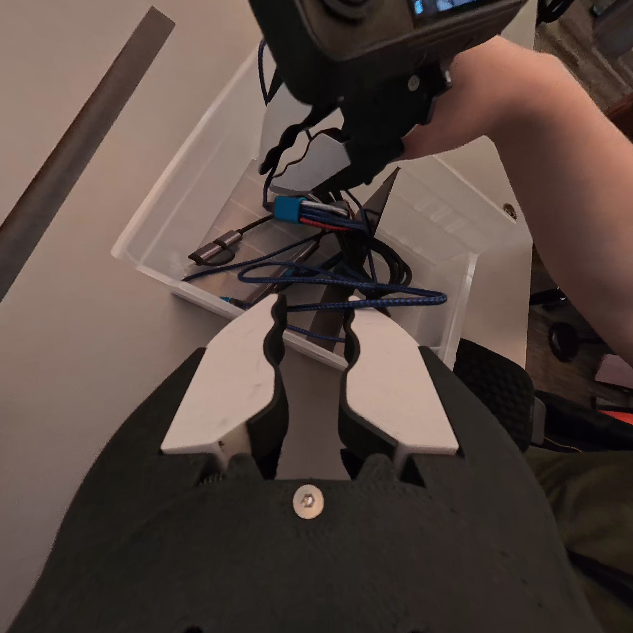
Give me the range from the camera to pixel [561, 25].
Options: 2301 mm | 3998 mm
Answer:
2301 mm
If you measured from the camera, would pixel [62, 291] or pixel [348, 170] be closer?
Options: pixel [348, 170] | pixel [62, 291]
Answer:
pixel [348, 170]
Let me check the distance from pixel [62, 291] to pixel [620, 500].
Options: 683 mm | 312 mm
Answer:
683 mm
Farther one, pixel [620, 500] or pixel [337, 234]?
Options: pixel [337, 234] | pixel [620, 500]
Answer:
pixel [620, 500]
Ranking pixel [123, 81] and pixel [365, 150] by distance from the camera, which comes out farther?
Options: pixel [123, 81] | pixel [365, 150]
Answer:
pixel [123, 81]
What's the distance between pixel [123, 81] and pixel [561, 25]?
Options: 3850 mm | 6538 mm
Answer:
3850 mm
